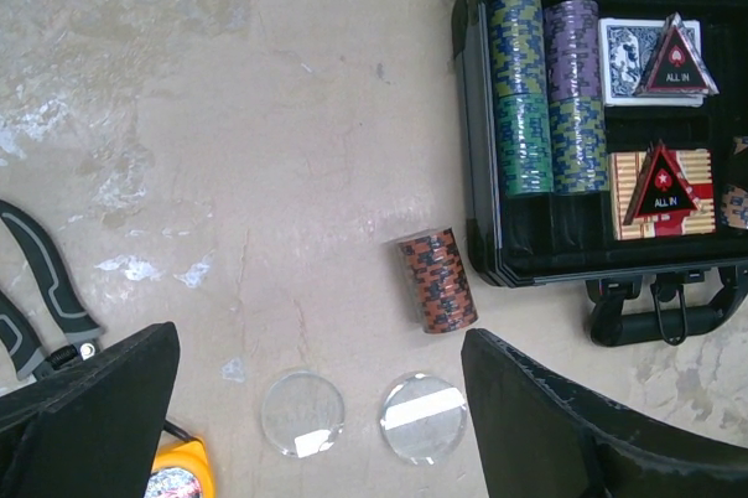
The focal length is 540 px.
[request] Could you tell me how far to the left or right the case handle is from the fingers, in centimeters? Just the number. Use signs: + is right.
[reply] +25.1
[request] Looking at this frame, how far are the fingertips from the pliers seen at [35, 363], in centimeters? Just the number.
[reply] 25.8
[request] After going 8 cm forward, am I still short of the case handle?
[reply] yep
